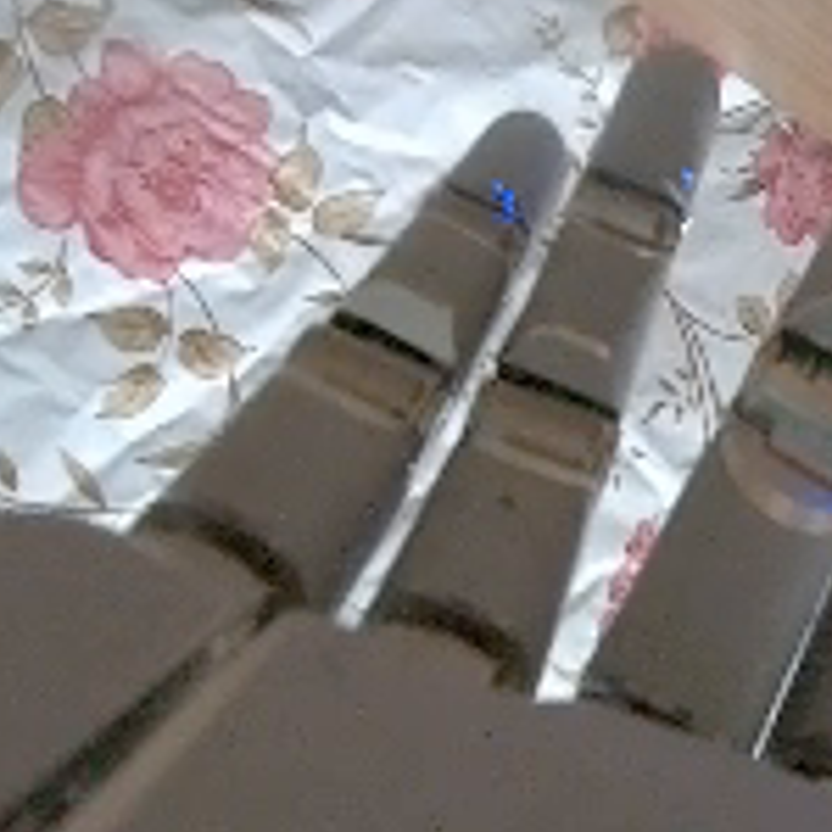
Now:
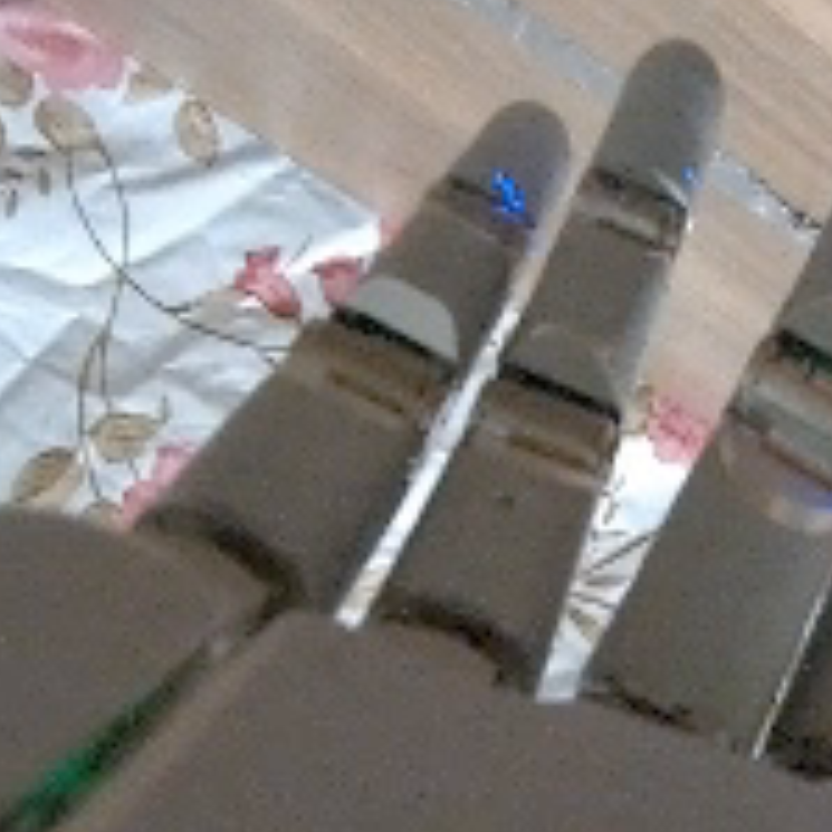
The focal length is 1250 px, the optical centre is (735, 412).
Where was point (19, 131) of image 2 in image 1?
out of view
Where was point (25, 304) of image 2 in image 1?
out of view
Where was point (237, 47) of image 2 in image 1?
out of view
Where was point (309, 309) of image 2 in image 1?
out of view
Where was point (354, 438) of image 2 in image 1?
on the gripper
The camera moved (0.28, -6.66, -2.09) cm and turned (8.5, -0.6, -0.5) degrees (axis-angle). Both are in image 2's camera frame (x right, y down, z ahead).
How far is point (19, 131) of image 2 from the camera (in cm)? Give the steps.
Match in image 1: out of view, so can't triangulate
Estimated depth: about 45.4 cm
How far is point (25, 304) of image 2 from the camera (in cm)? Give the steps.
Match in image 1: out of view, so can't triangulate
Estimated depth: about 45.5 cm
